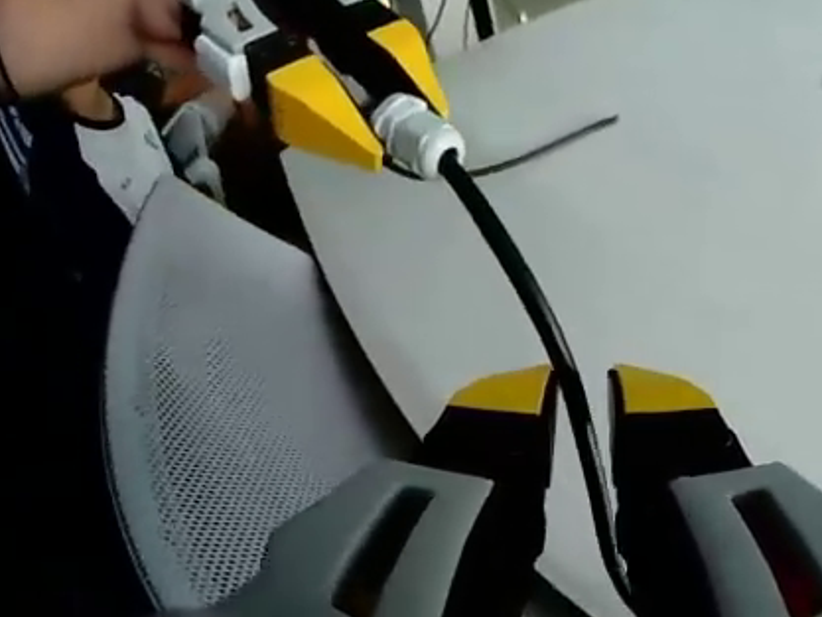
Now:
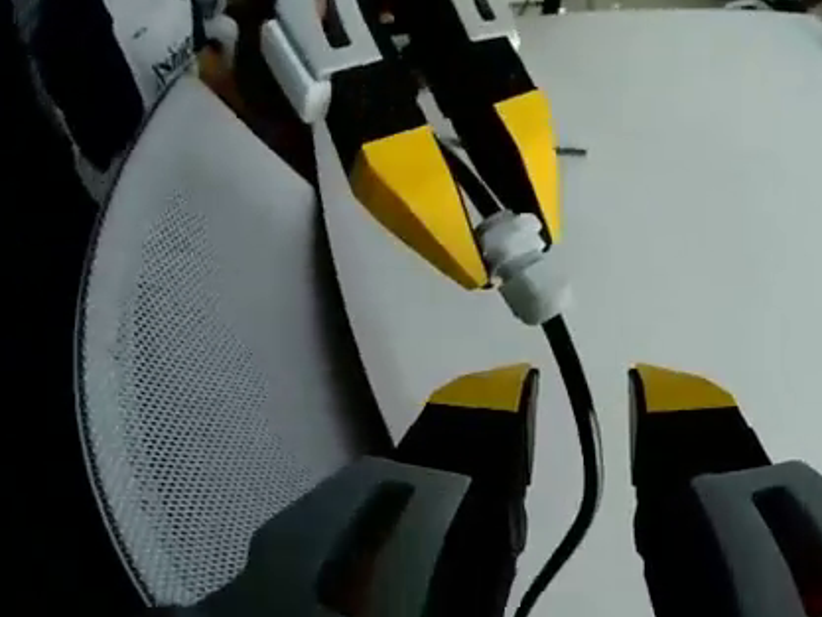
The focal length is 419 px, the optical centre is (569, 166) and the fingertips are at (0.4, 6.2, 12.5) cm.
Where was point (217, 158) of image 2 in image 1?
[209, 236]
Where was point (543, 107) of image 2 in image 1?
[412, 29]
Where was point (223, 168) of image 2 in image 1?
[216, 243]
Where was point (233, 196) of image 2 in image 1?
[230, 265]
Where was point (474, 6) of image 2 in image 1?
out of view
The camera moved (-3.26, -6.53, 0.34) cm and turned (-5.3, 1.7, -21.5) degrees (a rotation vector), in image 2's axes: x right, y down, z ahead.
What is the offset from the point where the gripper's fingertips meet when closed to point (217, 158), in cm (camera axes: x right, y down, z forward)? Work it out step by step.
Same point in image 1: (209, 236)
Lens distortion: too large to triangulate
Depth ≈ 20.9 cm
Right of the camera ≈ -23.8 cm
Down from the camera ≈ -0.5 cm
From the fingertips = (right, down, depth) − fingertips = (-23.8, -0.5, 20.9) − (0.4, 6.2, 12.5) = (-24.2, -6.7, 8.4) cm
If I closed now, would that point be between the fingertips? no
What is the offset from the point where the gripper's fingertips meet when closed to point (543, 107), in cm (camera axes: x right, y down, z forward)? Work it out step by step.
Same point in image 1: (412, 29)
Lens distortion: too large to triangulate
Depth ≈ 13.3 cm
Right of the camera = (x − centre x) × depth / focal length = (543 − 569) × 13.3 / 419 = -0.8 cm
Down from the camera = (y − centre y) × depth / focal length = (107 − 166) × 13.3 / 419 = -1.9 cm
From the fingertips = (right, down, depth) − fingertips = (-0.8, -1.9, 13.3) − (0.4, 6.2, 12.5) = (-1.2, -8.1, 0.8) cm
If I closed now, would that point be between the fingertips? no
